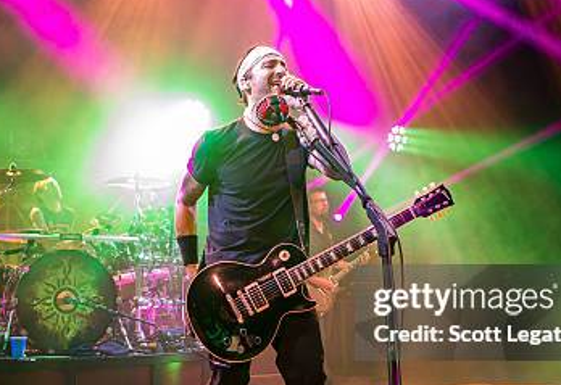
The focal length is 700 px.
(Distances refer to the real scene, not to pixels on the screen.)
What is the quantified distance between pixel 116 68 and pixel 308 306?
7.80 meters

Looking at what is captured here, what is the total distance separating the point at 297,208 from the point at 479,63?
9785mm

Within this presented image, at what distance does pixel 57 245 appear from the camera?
719cm

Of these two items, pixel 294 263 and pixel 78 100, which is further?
pixel 78 100

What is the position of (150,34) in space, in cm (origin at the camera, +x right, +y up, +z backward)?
(-194, 236, -1047)

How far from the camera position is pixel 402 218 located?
291cm

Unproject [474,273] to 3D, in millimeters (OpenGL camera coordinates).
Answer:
(2781, -1157, -10105)

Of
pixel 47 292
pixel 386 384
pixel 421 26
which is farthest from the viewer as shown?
pixel 421 26

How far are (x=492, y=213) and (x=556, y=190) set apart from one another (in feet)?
3.75

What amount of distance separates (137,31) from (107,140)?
5.62ft

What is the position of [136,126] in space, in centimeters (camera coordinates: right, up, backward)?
(-213, 97, -1032)

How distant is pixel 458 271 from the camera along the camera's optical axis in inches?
398

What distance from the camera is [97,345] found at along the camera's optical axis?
21.5 feet

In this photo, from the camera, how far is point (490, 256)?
41.3 feet

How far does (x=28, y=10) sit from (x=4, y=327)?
487 centimetres

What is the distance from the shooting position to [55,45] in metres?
9.76

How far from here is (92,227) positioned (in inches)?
311

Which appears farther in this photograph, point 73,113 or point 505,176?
point 505,176

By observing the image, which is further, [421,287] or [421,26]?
[421,26]

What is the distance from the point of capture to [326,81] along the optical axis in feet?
38.9

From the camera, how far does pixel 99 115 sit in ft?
33.1

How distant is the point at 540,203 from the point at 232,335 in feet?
34.2

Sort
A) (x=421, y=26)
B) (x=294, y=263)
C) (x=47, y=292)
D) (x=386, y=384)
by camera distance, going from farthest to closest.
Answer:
(x=421, y=26), (x=386, y=384), (x=47, y=292), (x=294, y=263)
